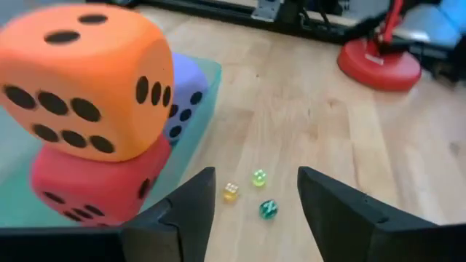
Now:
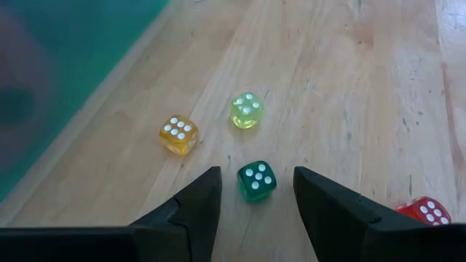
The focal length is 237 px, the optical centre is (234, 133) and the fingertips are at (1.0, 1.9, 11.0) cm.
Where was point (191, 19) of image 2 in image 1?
[222, 130]
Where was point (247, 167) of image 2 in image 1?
[264, 203]
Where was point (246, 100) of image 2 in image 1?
[259, 173]
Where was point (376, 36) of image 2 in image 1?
[319, 131]
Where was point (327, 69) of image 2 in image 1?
[295, 152]
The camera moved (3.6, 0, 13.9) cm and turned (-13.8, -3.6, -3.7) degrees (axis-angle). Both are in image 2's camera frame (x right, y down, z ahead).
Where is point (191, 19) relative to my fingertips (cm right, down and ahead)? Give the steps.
Same point in image 1: (222, 130)
Lens distortion: small
With the camera's turn undone = (222, 130) rotated by (13.8, 3.6, 3.7) degrees = (239, 71)
Parallax in y = 71 − 19 = 52 px
Pixels from centre = 71 − 133 = -62 px
Depth = (focal length × move down − pixels from centre × move ahead) / parallax = (237 × 0 − (-62) × 13.9) / 52 = (0 − (-861.8)) / 52 = 861.8 / 52 = 16.6 cm
Right of the camera = (x − centre x) × depth / focal length = (191 − 234) × 16.6 / 237 = -3.0 cm
Down from the camera = (y − centre y) × depth / focal length = (19 − 133) × 16.6 / 237 = -8.0 cm
Offset = (right, down, depth) − fingertips = (-3.0, -8.0, 16.6) − (1.0, 1.9, 11.0) = (-4.0, -9.9, 5.6) cm
Between the fingers? no
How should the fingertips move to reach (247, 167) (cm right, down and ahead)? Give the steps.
Same point in image 1: (264, 203)
Lens distortion: small
With the camera's turn undone = (264, 203) rotated by (13.8, 3.6, 3.7) degrees = (275, 147)
Parallax in x = 275 − 247 = 28 px
Pixels from centre = 275 − 234 = 41 px
Depth = (focal length × move right − pixels from centre × move ahead) / parallax = (237 × 3.6 − 41 × 13.9) / 28 = (853.2 − 569.9) / 28 = 283.3 / 28 = 10.1 cm
Right of the camera = (x − centre x) × depth / focal length = (247 − 234) × 10.1 / 237 = 0.6 cm
Down from the camera = (y − centre y) × depth / focal length = (167 − 133) × 10.1 / 237 = 1.4 cm
Offset = (right, down, depth) − fingertips = (0.6, 1.4, 10.1) − (1.0, 1.9, 11.0) = (-0.4, -0.5, -0.9) cm
Between the fingers? yes
